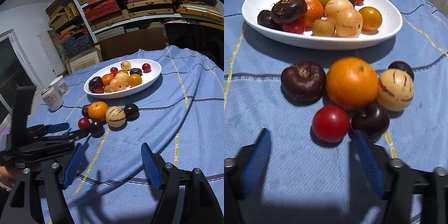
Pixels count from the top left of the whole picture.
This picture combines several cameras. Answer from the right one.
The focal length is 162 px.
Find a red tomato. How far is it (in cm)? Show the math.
Location: (330, 123)
Edges: (314, 114), (345, 135)
Size in pixels = √((345 - 314)² + (135 - 114)²) = 37 px
Real size ≈ 2.8 cm
Distance = focal length · real size / size in pixels = 162 · 2.8 / 37 = 12.3 cm
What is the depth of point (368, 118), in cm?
11.6
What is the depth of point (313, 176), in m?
0.114
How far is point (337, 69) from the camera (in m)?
0.129
